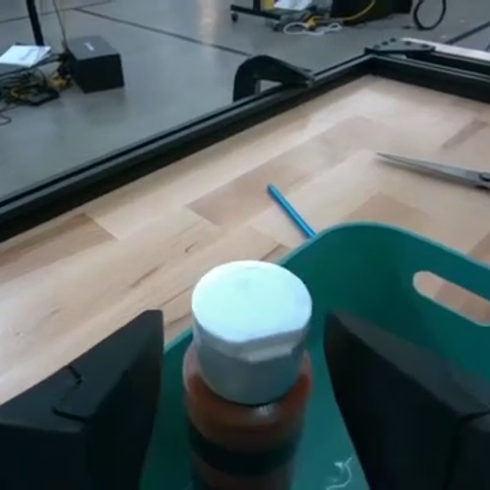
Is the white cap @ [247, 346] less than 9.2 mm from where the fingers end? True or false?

False.

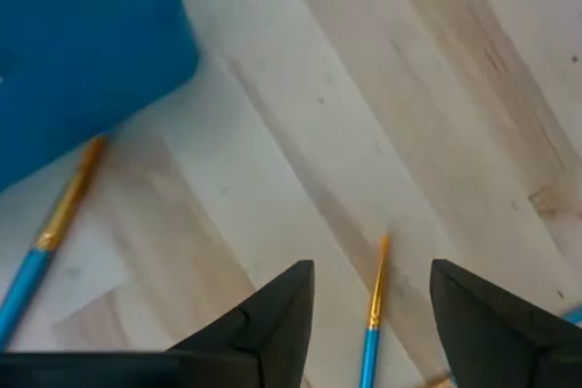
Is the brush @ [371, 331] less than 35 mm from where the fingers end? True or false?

False.

